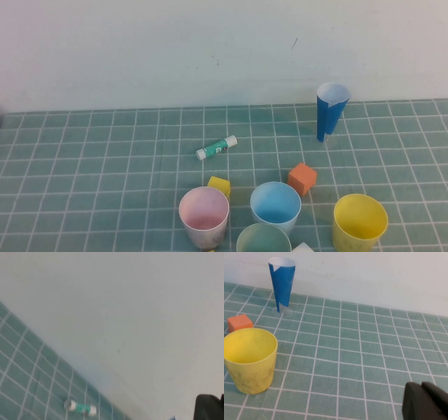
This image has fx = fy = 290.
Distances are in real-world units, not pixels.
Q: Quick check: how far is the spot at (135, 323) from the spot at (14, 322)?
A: 248 millimeters
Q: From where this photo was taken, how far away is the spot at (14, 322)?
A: 583 millimeters
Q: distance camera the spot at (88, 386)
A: 683 millimeters
